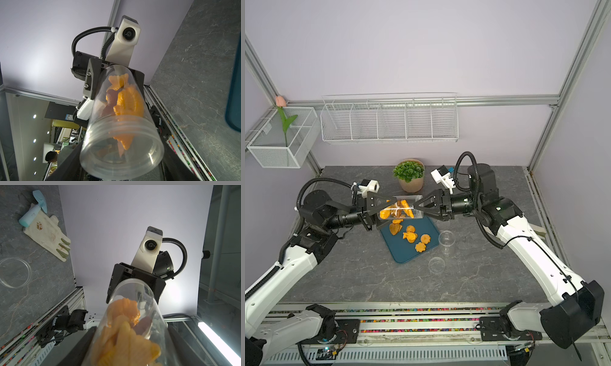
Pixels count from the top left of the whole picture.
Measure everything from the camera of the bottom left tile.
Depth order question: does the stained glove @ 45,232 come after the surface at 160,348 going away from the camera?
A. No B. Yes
B
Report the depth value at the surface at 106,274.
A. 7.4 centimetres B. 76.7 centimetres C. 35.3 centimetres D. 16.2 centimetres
B
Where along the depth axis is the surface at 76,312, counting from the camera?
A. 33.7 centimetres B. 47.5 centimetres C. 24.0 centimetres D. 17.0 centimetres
B
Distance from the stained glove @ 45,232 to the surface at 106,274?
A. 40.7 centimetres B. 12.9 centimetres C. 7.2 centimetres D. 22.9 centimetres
A
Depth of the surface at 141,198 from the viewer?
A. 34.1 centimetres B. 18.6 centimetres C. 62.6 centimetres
C
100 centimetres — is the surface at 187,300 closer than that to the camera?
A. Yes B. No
A
